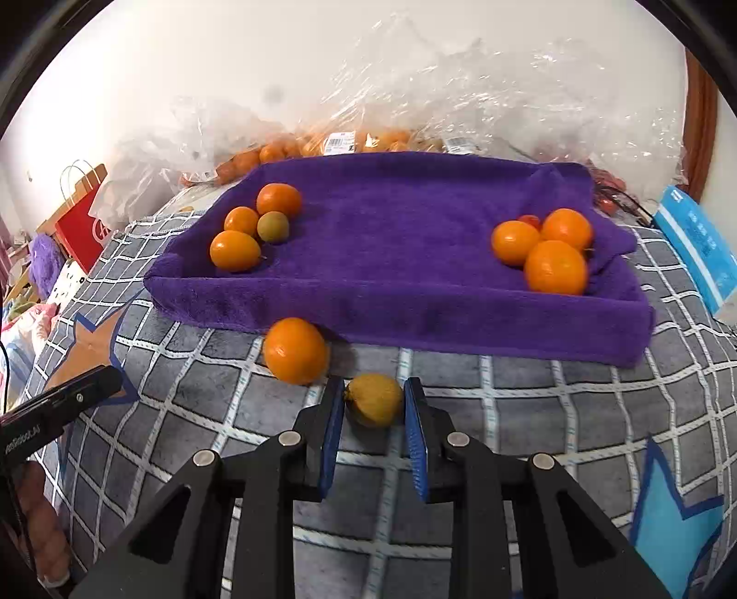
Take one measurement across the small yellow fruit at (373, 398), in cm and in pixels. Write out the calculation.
Actual size ≈ 2.2 cm
Edge pixels: (368, 425), (378, 373)
Size in the image = sqrt((378 - 368)^2 + (425 - 373)^2) = 53 px
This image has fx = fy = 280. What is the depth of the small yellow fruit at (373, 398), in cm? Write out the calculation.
Distance = focal length * actual size / size in the image = 280 * 2.2 / 53 = 11.6 cm
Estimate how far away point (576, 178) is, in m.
0.23
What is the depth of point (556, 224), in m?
0.16
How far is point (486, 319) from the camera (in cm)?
12.6
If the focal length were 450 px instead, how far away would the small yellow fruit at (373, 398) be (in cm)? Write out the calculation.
Distance = focal length * actual size / size in the image = 450 * 2.2 / 53 = 18.7 cm
